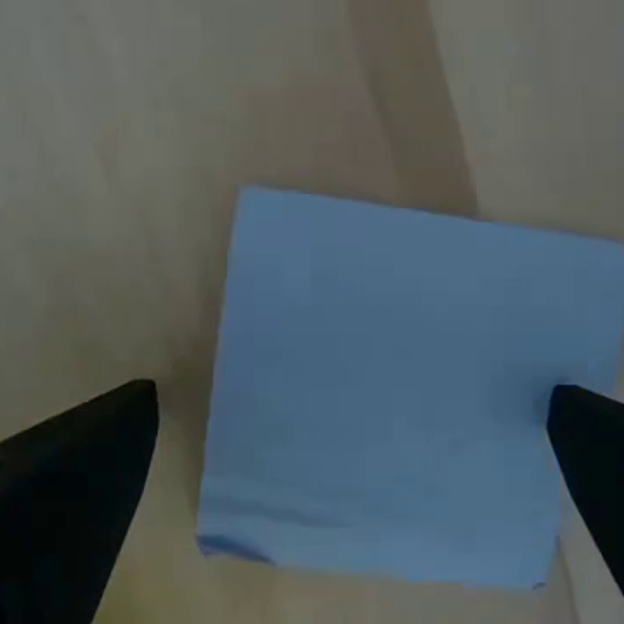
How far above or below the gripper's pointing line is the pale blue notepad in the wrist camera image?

up by 0.003 metres

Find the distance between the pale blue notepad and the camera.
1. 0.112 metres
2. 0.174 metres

1

